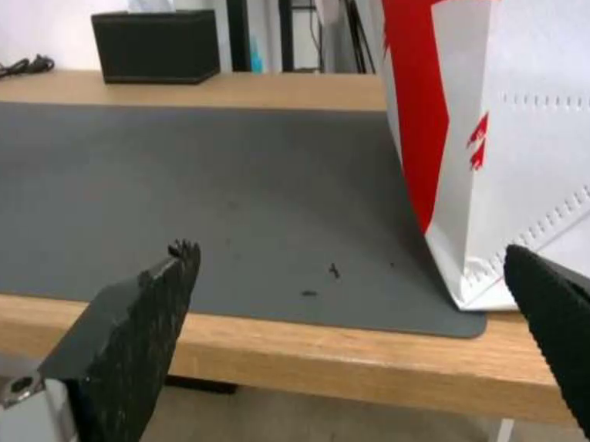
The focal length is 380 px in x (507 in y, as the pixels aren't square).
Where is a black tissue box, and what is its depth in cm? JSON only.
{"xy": [156, 45], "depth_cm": 72.1}
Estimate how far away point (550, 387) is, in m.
0.202
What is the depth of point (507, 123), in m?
0.201
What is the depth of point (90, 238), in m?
0.308
